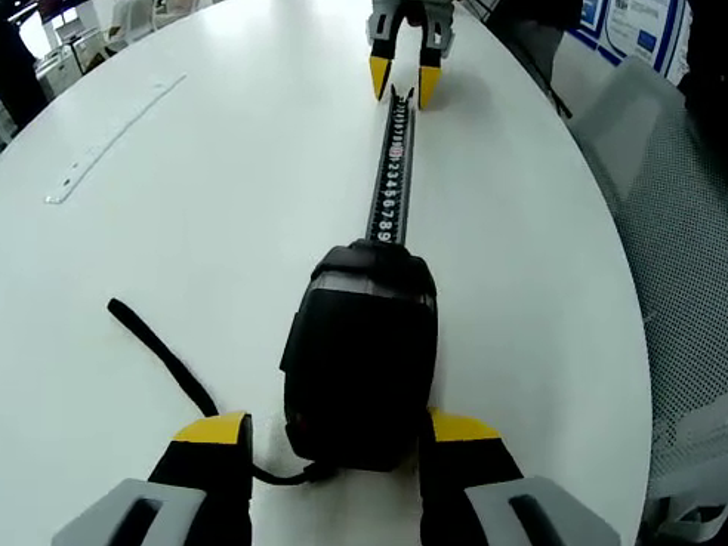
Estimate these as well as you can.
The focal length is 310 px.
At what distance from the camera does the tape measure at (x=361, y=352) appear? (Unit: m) Around 0.082 meters.
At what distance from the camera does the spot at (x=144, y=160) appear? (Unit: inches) Around 10.3 inches.
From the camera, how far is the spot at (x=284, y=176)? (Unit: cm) Around 24.6 centimeters.
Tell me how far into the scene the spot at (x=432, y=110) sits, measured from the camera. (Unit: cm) Around 31.7 centimeters.
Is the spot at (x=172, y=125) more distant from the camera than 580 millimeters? Nope.
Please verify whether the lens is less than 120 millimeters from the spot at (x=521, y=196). Nope.
